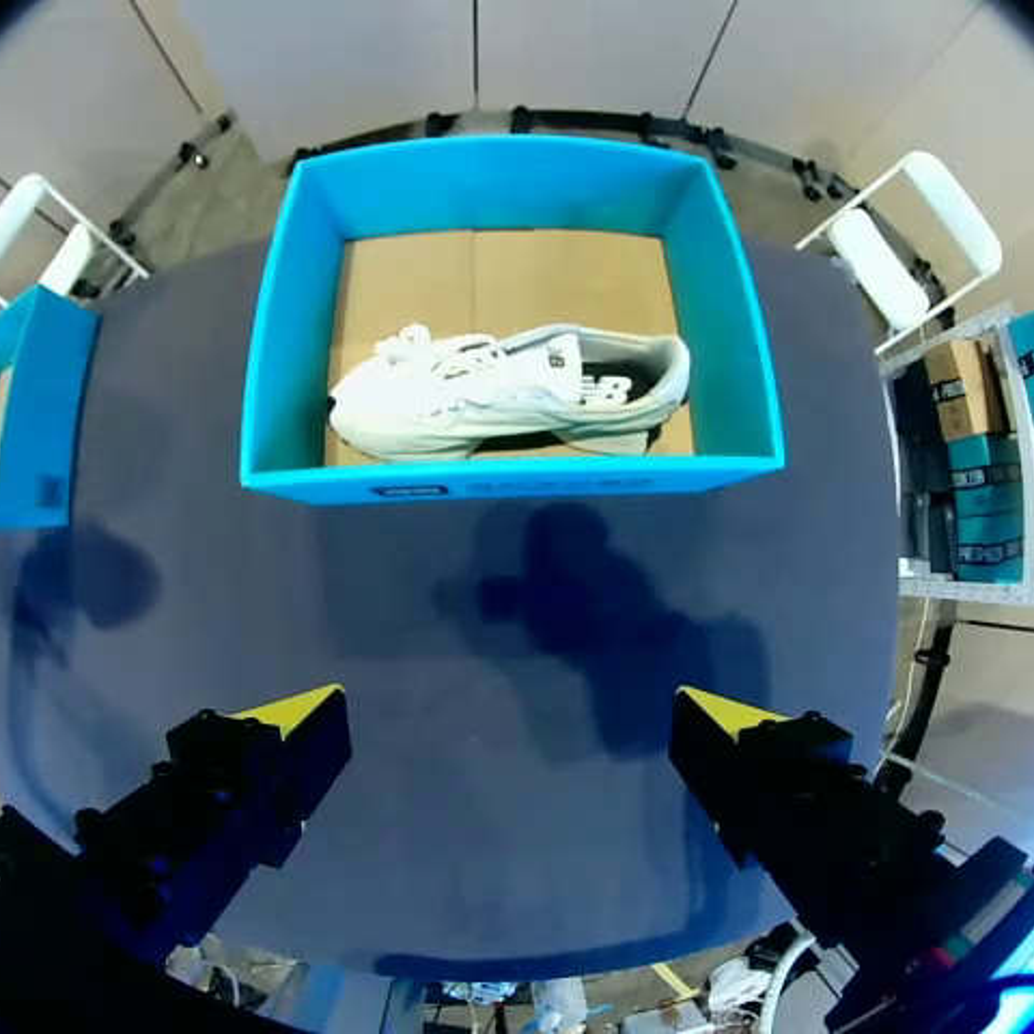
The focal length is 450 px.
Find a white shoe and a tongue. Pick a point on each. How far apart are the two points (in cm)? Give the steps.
White shoe: pixel (427, 399), depth ~ 31.9 cm
Tongue: pixel (552, 365), depth ~ 30.3 cm
Difference in the image plane ~ 9.2 cm
Depth difference = 31.9 - 30.3 = 1.6 cm
Distance = sqrt(difference in the image plane**2 + depth difference**2) = sqrt(9.2**2 + 1.6**2) = 9.3 cm
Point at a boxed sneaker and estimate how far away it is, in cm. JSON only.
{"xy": [466, 235], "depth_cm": 41.1}
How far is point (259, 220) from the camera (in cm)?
118.2
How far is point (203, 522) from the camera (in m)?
0.394
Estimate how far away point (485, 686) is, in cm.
39.9
